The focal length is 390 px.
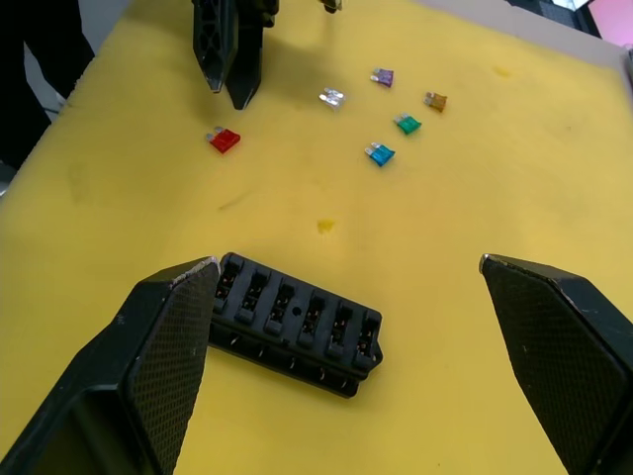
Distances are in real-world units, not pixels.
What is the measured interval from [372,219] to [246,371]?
0.412 ft

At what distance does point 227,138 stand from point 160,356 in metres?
0.21

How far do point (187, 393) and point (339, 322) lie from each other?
124mm

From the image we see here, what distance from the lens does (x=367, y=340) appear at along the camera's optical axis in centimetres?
19.7

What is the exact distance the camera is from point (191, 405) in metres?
0.08

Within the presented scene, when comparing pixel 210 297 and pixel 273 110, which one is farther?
pixel 273 110

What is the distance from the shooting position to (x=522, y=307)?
0.08 meters

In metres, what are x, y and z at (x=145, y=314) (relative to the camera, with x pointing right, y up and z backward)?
(-0.030, -0.014, -0.067)

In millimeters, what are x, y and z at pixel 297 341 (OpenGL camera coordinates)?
(-9, -50, -184)

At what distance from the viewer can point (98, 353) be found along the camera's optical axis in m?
0.06

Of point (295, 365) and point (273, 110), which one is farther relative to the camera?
point (273, 110)

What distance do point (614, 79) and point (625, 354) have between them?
1.751 ft

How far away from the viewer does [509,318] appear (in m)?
0.09

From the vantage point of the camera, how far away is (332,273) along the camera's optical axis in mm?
231

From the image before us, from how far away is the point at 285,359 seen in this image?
0.19 m

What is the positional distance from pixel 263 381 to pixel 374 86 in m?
0.25

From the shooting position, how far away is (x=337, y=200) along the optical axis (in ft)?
0.85

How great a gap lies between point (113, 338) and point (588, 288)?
3.40 inches

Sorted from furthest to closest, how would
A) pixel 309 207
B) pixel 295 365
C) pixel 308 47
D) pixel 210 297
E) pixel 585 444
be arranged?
pixel 308 47, pixel 309 207, pixel 295 365, pixel 210 297, pixel 585 444

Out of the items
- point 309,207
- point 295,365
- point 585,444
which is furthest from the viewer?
point 309,207

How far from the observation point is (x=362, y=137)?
29.2cm

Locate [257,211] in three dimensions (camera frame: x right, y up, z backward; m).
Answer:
(-0.036, 0.016, -0.240)

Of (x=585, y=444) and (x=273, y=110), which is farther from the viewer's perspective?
(x=273, y=110)
